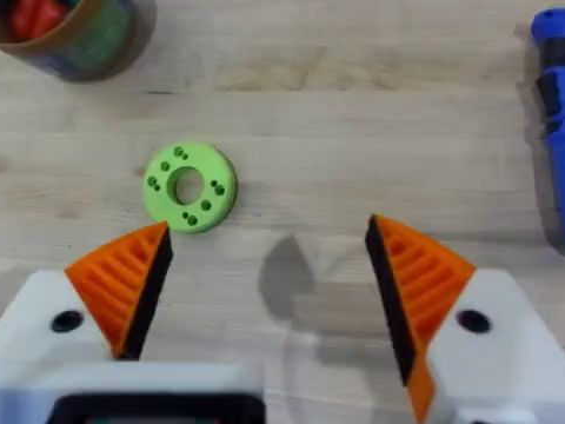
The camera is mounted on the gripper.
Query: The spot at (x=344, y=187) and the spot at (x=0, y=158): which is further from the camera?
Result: The spot at (x=0, y=158)
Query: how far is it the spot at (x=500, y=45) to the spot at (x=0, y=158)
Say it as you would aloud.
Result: Twenty-one inches
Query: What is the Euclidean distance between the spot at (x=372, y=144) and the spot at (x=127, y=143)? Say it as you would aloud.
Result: Ten inches
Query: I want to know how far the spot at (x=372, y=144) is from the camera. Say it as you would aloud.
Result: Sixteen inches
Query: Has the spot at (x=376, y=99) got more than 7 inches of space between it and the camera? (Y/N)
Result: Y
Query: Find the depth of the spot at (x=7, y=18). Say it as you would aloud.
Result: Sixteen inches
